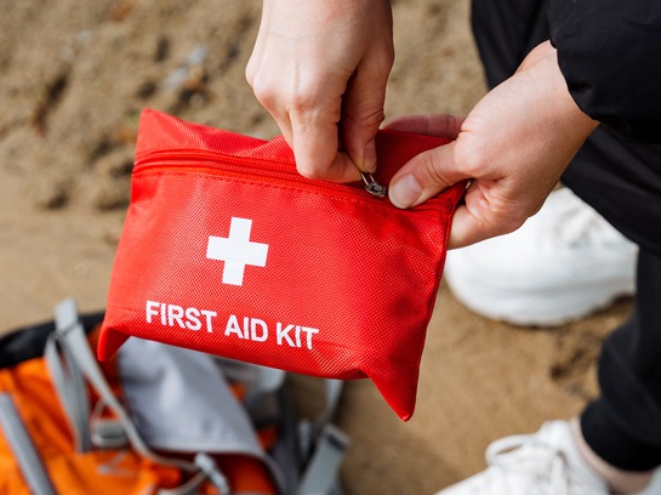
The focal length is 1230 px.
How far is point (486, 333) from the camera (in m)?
1.100
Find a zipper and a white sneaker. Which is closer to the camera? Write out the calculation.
Zipper: at (262, 171), depth ≈ 67.4 cm
White sneaker: at (546, 266), depth ≈ 104.4 cm
Comparison: 67.4 < 104.4
Closer to the camera: zipper
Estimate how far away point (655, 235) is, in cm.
69.7
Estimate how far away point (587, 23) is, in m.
0.552
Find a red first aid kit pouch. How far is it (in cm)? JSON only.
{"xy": [277, 260], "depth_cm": 65.6}
